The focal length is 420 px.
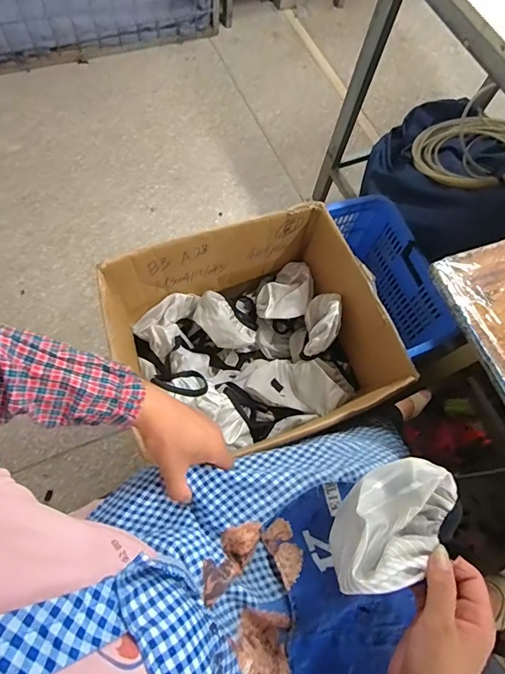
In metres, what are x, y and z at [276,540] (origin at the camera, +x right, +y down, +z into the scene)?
(0.027, 0.234, 0.480)

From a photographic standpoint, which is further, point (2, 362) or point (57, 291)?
point (57, 291)

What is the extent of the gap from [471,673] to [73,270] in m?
1.258

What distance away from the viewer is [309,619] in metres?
0.440

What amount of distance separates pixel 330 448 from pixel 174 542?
21.8cm

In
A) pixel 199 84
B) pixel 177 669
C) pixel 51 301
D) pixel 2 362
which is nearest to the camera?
pixel 177 669

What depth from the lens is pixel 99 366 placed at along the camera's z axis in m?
0.393

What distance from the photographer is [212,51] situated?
1.667 meters

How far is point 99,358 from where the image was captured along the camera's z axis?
1.298ft

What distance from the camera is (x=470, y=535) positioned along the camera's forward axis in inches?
45.49

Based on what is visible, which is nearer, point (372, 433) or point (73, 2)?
point (372, 433)

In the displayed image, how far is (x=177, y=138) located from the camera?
1.503 m

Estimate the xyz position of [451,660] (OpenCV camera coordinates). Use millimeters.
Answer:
(154, 250, 323)

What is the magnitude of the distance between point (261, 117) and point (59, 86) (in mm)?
750

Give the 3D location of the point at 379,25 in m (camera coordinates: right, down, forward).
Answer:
(0.279, -0.687, 0.919)

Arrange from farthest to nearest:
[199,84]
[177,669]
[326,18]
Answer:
[326,18], [199,84], [177,669]

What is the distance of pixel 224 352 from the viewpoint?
2.719 feet

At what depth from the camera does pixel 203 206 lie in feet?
4.569

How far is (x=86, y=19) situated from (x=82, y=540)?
183.3 centimetres

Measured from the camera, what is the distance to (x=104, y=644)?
210mm

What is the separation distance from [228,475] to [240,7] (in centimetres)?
210.1

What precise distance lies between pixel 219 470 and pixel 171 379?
0.260m
